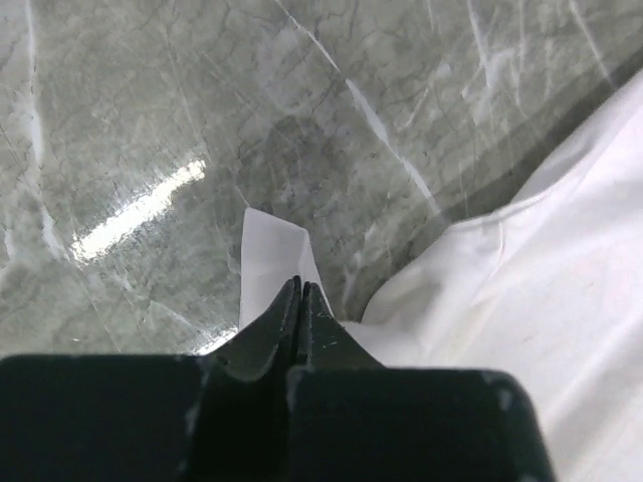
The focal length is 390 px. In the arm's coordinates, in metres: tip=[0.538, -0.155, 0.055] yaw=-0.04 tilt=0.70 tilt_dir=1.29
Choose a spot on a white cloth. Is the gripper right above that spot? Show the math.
White cloth: pixel (527, 290)
Where the gripper would land: (292, 265)
Gap right in the picture ~ 0.130 m
Gap up in the picture ~ -0.020 m
Picture right, in the arm's axes = (cos(yaw), sin(yaw)) = (cos(-0.04), sin(-0.04)) = (0.999, -0.040)
Picture up, in the arm's axes = (-sin(yaw), cos(yaw)) = (0.040, 0.999)
Move = gap right * picture right + gap up * picture up = 0.130 * (0.999, -0.040) + (-0.020) * (0.040, 0.999) = (0.129, -0.025) m
New position = tip + move = (0.538, -0.155) + (0.129, -0.025) = (0.667, -0.180) m
Distance to move = sqrt(0.129**2 + (-0.025)**2) = 0.131 m
Lined up (within 0.02 m)? 0.131 >= 0.02, so no
